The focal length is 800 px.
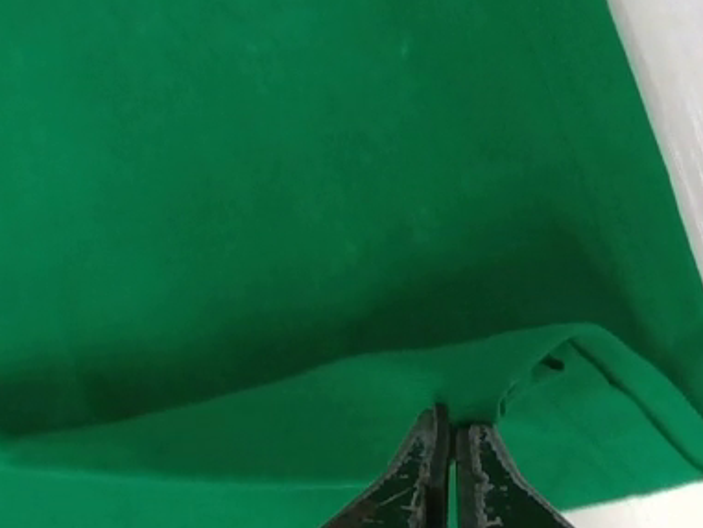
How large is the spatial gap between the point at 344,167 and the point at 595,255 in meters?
0.067

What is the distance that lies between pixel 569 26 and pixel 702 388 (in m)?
0.091

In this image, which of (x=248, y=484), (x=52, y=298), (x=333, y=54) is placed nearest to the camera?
(x=333, y=54)

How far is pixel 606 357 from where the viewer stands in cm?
18.1

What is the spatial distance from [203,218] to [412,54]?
0.245 feet

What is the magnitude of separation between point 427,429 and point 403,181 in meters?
0.089

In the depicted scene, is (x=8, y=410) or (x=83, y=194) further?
(x=8, y=410)

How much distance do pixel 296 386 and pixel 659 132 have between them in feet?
0.374

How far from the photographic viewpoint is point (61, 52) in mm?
231

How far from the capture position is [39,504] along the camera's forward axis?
0.895ft

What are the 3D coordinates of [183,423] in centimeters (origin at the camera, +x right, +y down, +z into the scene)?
(-4.7, 4.6, 23.7)

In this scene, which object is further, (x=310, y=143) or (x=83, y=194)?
(x=83, y=194)

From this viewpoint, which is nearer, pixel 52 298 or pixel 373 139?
pixel 373 139

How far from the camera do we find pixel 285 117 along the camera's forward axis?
21.0 centimetres

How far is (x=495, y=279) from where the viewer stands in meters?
0.199

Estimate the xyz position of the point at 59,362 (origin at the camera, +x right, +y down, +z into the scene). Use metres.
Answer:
(-0.089, 0.031, 0.263)

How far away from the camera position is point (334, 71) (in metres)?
0.201

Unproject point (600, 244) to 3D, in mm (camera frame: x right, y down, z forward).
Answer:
(60, -5, 186)

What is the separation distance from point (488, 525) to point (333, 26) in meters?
0.142

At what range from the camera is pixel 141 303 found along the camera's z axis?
24.4 cm

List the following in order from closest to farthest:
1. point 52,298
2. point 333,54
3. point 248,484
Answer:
point 333,54 < point 248,484 < point 52,298

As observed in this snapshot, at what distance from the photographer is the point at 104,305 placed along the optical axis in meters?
0.250

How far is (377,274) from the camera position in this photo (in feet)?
0.695
